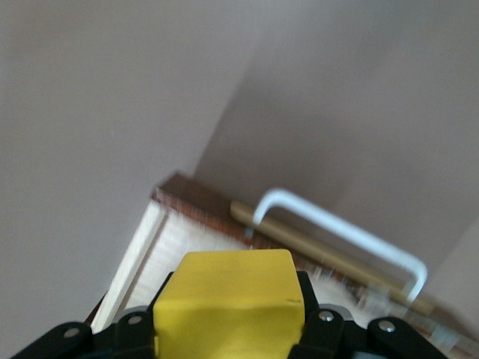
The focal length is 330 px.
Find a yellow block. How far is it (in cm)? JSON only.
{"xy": [228, 310], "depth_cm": 10.5}
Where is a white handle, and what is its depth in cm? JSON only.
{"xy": [280, 198], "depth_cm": 27.4}
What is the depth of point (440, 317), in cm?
29.0
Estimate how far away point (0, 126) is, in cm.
40.0
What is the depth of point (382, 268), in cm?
44.4
